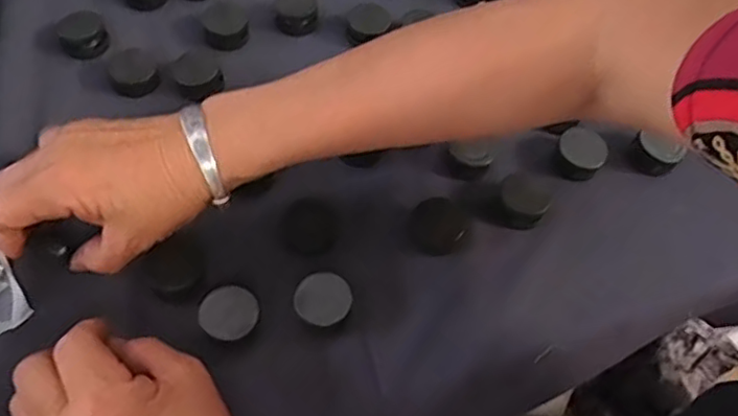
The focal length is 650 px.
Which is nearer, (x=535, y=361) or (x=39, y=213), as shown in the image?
(x=39, y=213)

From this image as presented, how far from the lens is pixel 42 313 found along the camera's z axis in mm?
358

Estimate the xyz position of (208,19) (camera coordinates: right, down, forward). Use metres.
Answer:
(-0.118, -0.139, 0.478)

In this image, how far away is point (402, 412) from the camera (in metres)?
0.363

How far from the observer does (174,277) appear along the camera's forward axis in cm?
37.5

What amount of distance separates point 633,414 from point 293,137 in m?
0.331

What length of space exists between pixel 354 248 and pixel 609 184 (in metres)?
0.177

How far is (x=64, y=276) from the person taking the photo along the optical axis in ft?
1.214

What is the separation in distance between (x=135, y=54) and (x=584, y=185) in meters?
0.321

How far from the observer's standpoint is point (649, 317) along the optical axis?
0.399m

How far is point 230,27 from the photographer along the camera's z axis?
0.483 metres

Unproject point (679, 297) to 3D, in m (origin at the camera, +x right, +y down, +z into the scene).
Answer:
(0.191, 0.055, 0.400)

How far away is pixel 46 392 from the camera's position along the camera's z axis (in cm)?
29.5

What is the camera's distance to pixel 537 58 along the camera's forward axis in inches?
11.62

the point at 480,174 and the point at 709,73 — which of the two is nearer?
the point at 709,73

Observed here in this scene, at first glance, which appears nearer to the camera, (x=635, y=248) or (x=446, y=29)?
(x=446, y=29)

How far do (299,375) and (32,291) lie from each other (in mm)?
156

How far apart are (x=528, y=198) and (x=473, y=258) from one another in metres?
0.052

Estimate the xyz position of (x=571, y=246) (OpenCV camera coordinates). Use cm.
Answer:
(12.8, 2.4, 41.1)

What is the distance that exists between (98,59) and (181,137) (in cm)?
19.8

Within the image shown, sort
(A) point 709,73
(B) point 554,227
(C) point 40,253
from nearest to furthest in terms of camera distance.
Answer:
(A) point 709,73, (C) point 40,253, (B) point 554,227

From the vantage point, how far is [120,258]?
34.6 centimetres

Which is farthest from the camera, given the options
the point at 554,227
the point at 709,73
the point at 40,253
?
the point at 554,227
